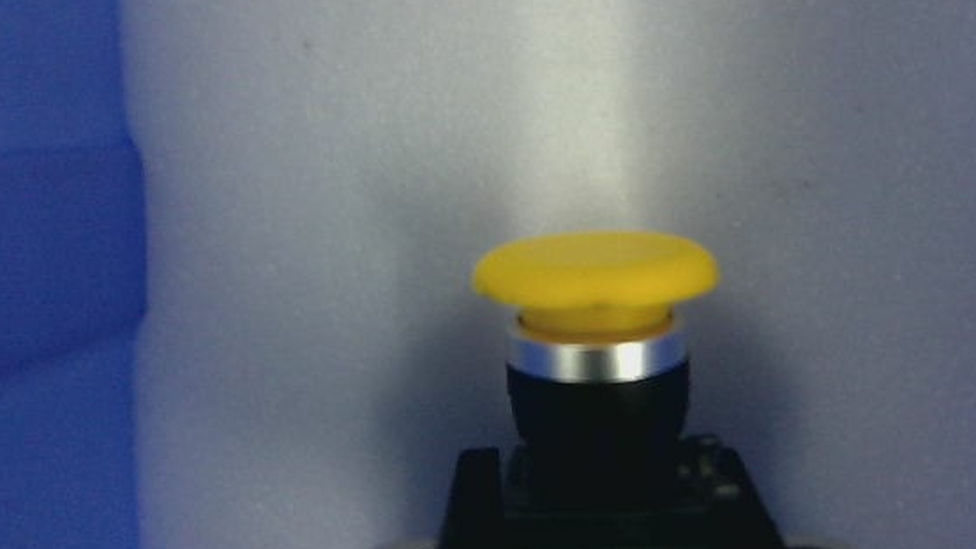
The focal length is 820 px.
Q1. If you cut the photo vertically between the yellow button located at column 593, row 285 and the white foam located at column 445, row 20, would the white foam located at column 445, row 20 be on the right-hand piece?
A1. no

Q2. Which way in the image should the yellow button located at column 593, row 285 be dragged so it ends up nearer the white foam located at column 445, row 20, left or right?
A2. left

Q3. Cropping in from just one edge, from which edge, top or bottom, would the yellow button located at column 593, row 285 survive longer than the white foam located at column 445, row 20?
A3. top

